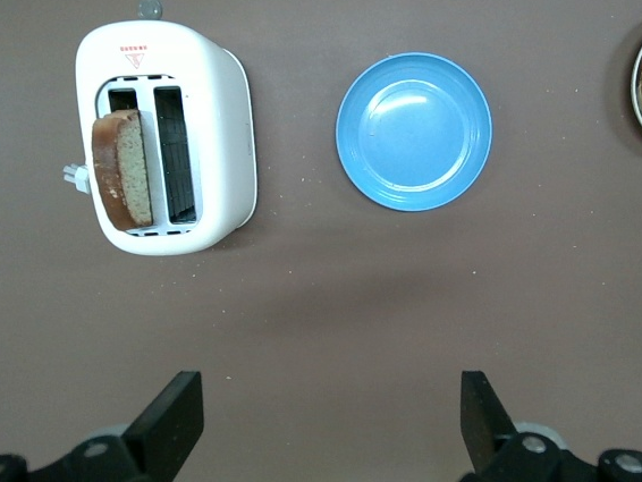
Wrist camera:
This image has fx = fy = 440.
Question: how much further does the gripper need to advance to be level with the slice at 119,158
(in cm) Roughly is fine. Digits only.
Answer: 20

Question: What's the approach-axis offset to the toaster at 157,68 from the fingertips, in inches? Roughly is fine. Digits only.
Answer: 10

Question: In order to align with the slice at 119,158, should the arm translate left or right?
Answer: left

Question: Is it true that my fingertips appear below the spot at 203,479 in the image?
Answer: no

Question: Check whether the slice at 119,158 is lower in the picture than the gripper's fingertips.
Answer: no

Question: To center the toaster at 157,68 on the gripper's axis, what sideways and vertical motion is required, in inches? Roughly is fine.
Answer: 7 to the left / 7 up

